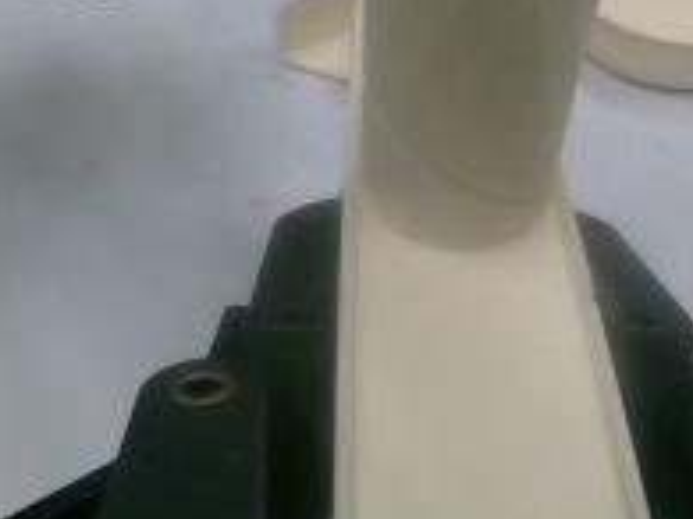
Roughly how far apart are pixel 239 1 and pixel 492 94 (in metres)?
0.235

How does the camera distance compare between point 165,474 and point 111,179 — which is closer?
point 165,474

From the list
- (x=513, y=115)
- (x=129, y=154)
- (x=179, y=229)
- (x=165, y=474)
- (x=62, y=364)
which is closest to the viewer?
(x=165, y=474)

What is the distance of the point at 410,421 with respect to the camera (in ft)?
0.244

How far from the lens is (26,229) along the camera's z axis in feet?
0.722

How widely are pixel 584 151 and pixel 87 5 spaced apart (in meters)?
0.200

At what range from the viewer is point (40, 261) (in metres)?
0.211

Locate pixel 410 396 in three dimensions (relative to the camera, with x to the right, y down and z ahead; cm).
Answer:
(0.6, 1.3, 7.6)

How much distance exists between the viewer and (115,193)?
0.745ft

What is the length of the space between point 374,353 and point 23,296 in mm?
150

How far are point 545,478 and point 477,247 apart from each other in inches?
1.19

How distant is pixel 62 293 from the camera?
0.664ft

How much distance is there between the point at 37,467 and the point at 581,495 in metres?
0.136

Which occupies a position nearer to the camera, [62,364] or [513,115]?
[513,115]

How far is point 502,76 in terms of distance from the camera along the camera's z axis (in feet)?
0.269

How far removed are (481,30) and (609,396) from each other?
0.039 metres

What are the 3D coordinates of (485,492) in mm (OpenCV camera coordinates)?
(12, 21, 69)

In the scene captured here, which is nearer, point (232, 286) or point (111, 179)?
point (232, 286)

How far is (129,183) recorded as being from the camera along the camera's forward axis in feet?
0.754

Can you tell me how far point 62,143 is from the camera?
0.246m

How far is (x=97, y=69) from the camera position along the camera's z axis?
27.2cm

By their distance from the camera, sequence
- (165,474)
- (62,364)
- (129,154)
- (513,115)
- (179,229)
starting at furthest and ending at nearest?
(129,154)
(179,229)
(62,364)
(513,115)
(165,474)

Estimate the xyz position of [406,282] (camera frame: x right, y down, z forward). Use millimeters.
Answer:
(7, 3, 87)
